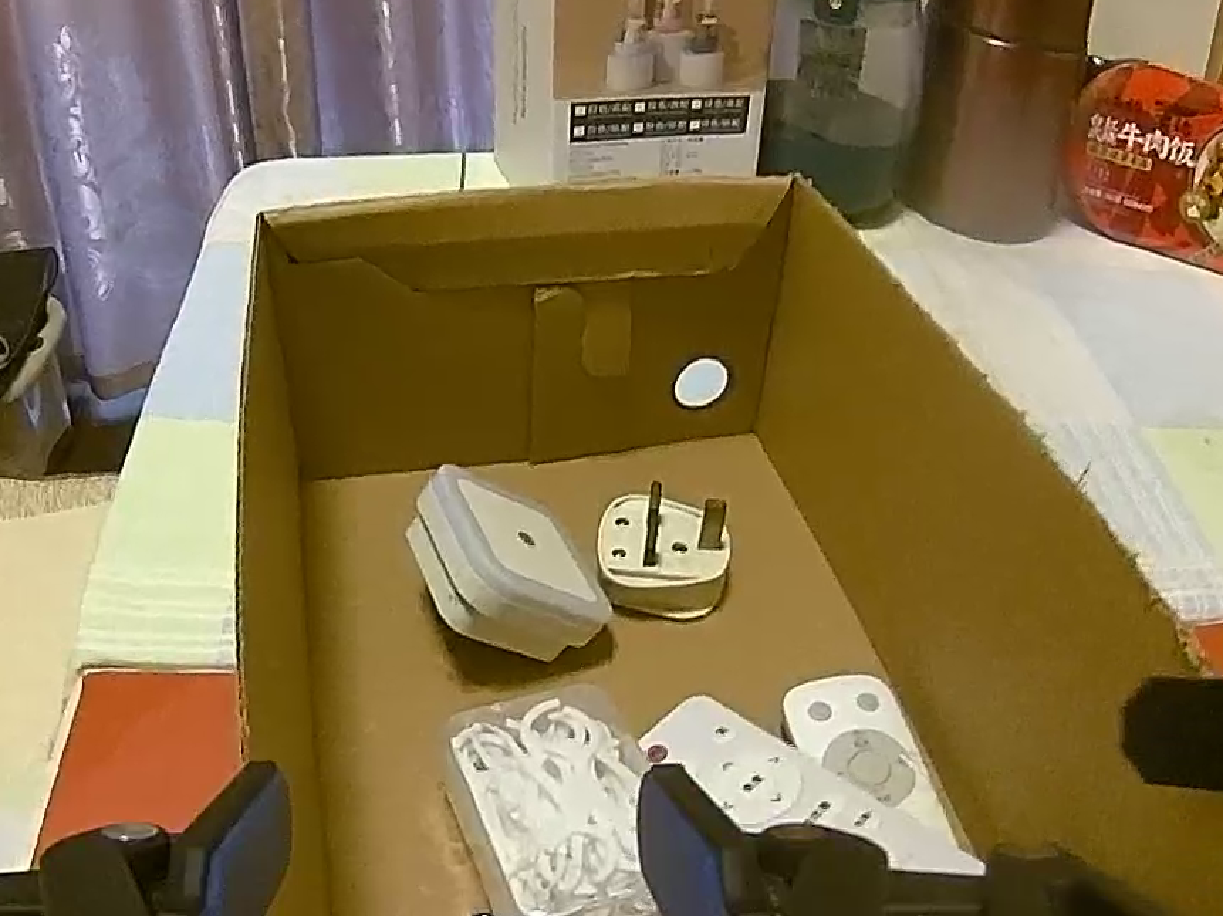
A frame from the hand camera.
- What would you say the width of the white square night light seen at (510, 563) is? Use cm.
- 7.6 cm
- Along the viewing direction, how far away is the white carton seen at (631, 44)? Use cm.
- 52.6 cm
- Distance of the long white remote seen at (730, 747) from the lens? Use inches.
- 12.9 in
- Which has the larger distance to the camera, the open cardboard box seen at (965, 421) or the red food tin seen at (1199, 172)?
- the red food tin
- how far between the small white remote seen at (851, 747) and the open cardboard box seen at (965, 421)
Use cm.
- 11.1 cm
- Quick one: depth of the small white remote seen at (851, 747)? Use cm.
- 32.4 cm
